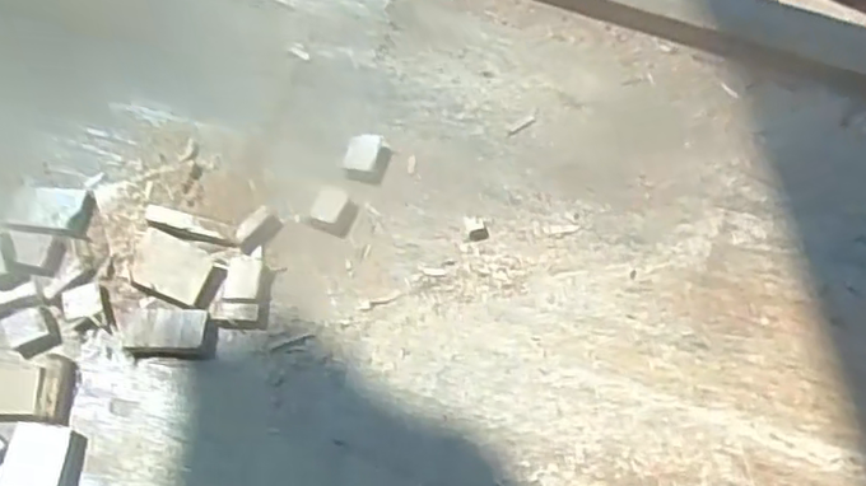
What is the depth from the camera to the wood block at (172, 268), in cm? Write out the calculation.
Edge pixels: (133, 251), (219, 287)
Real span across the line of sight ≈ 3.8 cm
Apparent span = √((219 − 133)² + (287 − 251)²) = 93 px
Focal length ≈ 830 px
Depth = focal length × real span / apparent span = 830 × 3.8 / 93 = 33.9 cm
